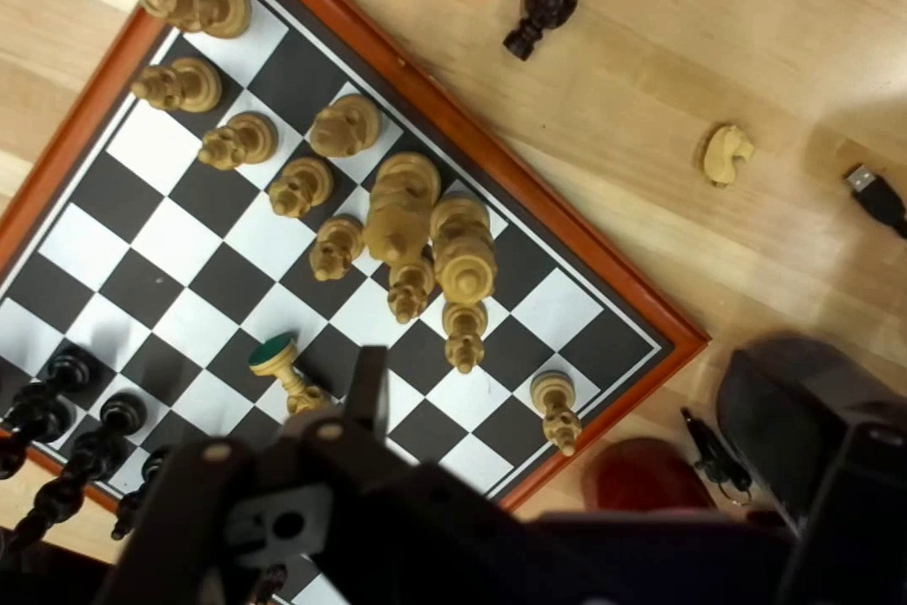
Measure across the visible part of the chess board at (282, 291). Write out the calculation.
True span ≈ 36.5 cm
Edges: (52, 143), (556, 469)
Span in the image = √((556 − 52)² + (469 − 143)²) = 600 px
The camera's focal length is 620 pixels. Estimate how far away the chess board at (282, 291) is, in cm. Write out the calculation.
Distance from the camera = focal length × true span / span in the image = 620 × 36.5 / 600 = 37.7 cm
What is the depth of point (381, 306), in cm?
37.3
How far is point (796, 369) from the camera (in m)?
0.365
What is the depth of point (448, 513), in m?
0.086
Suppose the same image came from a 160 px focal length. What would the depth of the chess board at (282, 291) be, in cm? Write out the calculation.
Distance from the camera = focal length × true span / span in the image = 160 × 36.5 / 600 = 9.7 cm
